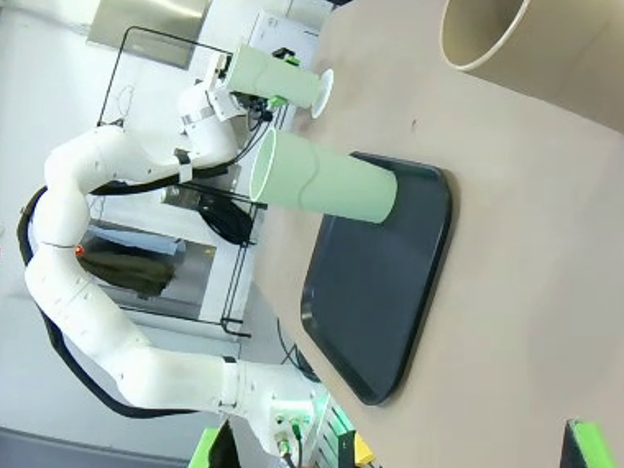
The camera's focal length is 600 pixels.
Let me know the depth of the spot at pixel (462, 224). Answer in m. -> 0.552
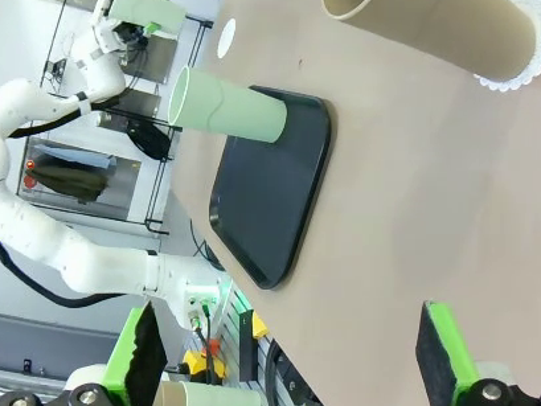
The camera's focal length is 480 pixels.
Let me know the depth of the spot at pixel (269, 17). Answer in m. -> 0.839
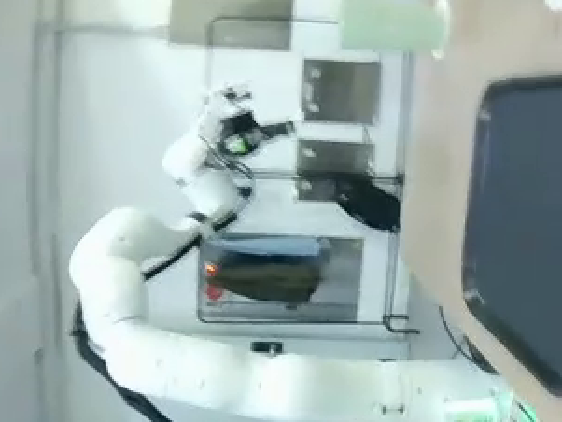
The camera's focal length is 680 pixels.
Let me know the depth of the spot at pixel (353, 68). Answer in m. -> 4.358
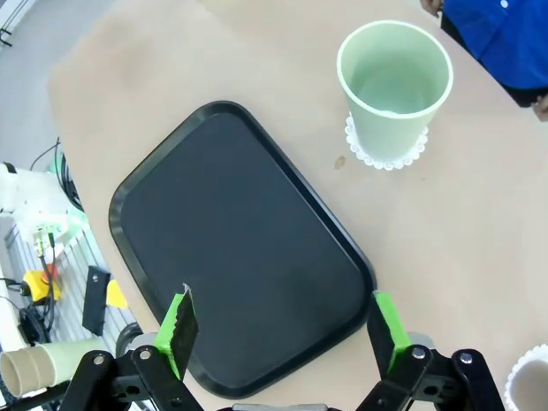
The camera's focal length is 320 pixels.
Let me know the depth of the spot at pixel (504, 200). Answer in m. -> 0.303
